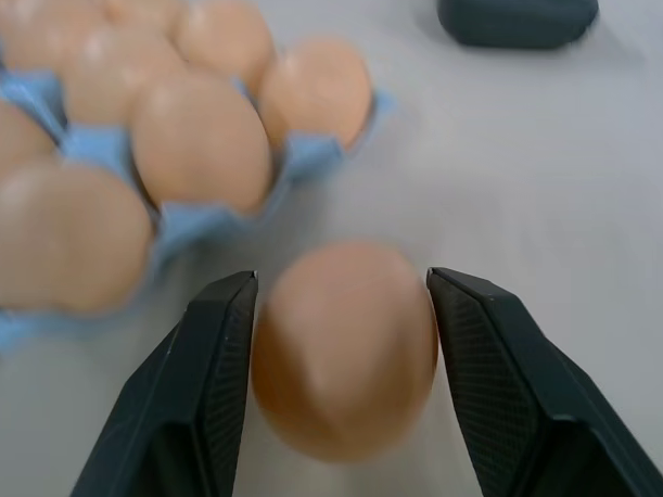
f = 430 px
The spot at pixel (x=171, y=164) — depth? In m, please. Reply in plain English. The distance from the camera to the spot at pixel (x=171, y=164) is 0.113 m.
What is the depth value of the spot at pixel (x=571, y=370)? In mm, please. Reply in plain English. The distance between the lens and the spot at pixel (x=571, y=370) is 64 mm.
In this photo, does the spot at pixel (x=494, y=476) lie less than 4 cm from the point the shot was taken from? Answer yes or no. no
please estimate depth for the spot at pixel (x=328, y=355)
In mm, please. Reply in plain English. From the viewpoint of this photo, the spot at pixel (x=328, y=355) is 81 mm away.
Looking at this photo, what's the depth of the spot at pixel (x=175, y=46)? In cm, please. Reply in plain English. The camera sees the spot at pixel (x=175, y=46) at a depth of 16.0 cm.
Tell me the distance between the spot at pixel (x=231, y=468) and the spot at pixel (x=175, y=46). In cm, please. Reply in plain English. The straight-line distance between the spot at pixel (x=231, y=468) and the spot at pixel (x=175, y=46) is 15.1 cm.
